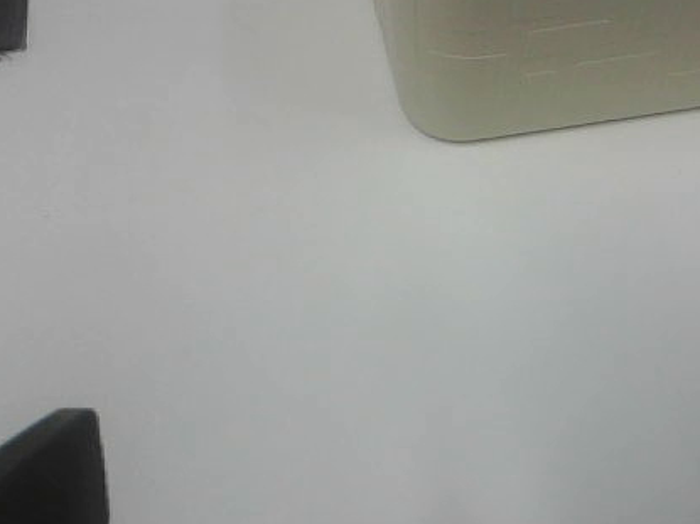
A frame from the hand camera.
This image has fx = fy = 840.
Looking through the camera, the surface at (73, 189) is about 42.2cm away.
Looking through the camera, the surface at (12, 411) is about 36.1cm away.
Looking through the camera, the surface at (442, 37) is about 35.3cm away.
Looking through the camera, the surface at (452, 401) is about 35.0cm away.
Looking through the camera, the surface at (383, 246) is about 39.3cm away.
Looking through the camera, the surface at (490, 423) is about 34.3cm away.
